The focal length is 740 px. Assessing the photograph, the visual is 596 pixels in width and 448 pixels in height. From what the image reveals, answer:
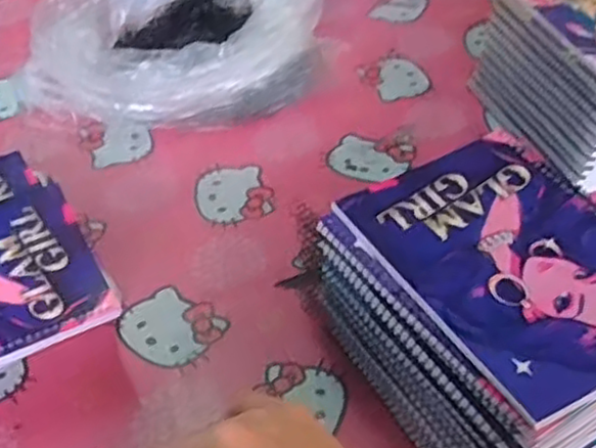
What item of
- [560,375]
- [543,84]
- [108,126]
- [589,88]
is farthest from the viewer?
[108,126]

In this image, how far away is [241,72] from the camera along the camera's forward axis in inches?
29.96

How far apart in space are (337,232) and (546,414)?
17.3cm

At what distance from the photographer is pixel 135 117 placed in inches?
31.08

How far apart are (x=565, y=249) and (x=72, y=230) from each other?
0.360 meters

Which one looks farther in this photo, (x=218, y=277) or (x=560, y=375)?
(x=218, y=277)

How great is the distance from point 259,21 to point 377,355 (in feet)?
1.346

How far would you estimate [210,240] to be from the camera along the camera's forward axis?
0.677m

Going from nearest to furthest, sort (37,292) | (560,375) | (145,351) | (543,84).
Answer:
(560,375) → (37,292) → (145,351) → (543,84)

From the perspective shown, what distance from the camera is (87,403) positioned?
21.93 inches

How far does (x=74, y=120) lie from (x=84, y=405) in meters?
0.354

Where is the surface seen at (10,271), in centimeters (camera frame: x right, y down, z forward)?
(-21.4, 3.6, 54.7)

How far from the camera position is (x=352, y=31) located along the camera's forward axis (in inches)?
36.18

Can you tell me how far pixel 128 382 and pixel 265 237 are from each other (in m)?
0.185

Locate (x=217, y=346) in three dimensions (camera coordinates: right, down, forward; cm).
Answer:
(-6.6, 9.9, 59.2)

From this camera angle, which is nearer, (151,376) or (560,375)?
(560,375)

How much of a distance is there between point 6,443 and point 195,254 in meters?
0.224

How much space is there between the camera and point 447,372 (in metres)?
0.431

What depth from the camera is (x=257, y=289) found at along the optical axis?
2.074 ft

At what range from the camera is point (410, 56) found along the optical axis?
903mm

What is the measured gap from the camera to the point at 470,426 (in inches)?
16.97

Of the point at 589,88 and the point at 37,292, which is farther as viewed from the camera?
the point at 589,88

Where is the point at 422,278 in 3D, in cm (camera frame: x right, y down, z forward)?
(7.6, 3.3, 44.5)
